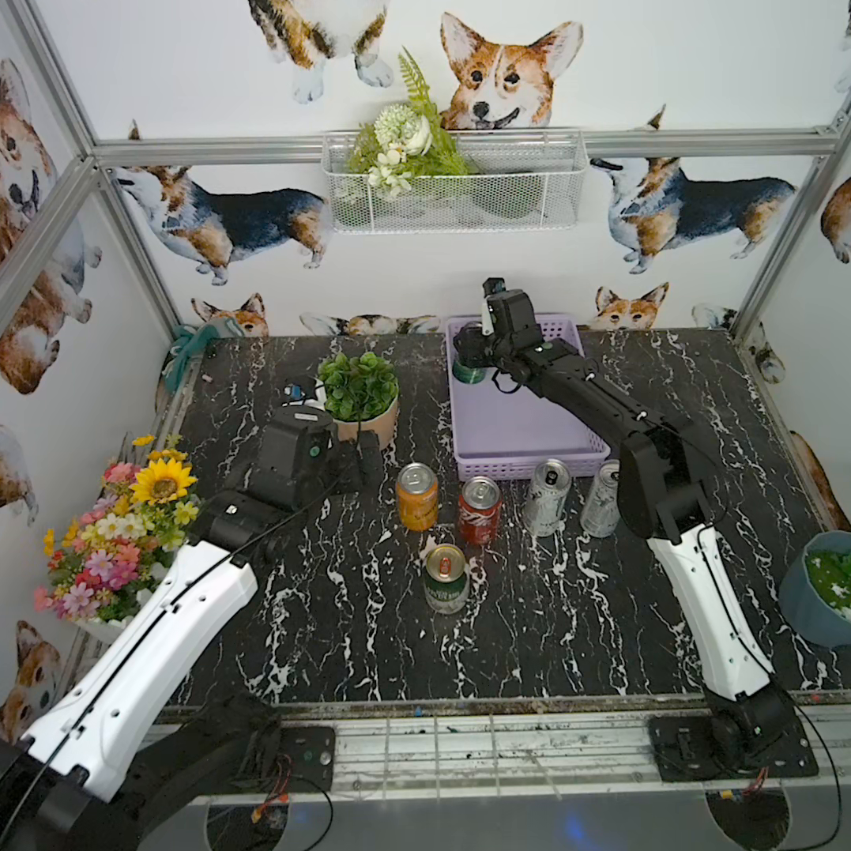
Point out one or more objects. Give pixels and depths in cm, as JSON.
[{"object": "orange soda can", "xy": [418, 486], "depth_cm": 89.3}]
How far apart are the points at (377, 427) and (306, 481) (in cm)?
37.7
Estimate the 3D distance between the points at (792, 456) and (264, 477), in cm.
99.1
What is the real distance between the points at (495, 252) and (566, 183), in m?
0.272
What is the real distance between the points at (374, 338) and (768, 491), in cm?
78.9
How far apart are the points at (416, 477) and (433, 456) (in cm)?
16.6
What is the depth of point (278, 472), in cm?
56.7
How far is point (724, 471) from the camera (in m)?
1.030
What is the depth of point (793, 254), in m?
1.096
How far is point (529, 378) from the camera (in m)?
0.828
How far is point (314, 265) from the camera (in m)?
1.142
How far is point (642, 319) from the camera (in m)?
1.267
